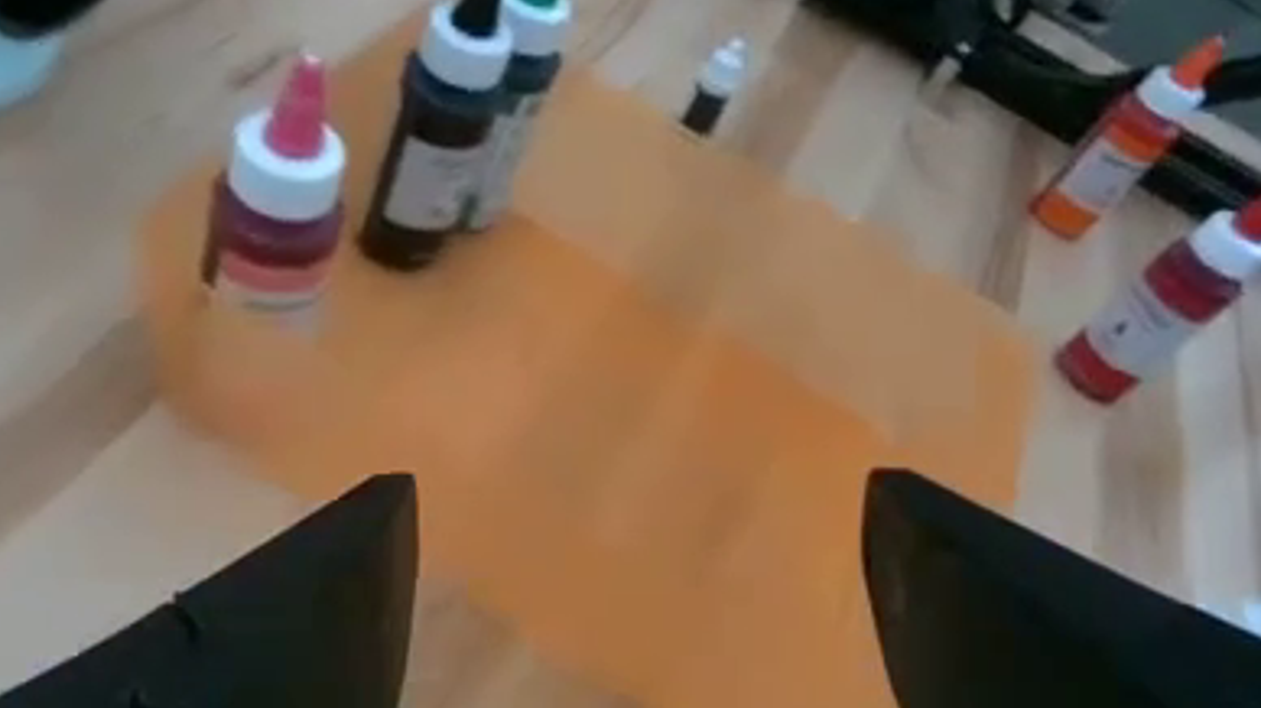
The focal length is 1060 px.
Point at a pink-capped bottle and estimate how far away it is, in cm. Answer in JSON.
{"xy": [274, 232], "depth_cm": 26.4}
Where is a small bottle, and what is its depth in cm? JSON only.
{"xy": [1135, 134], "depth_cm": 54.1}
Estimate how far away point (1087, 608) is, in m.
0.07
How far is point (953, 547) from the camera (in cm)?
8.5
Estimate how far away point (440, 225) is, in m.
0.37
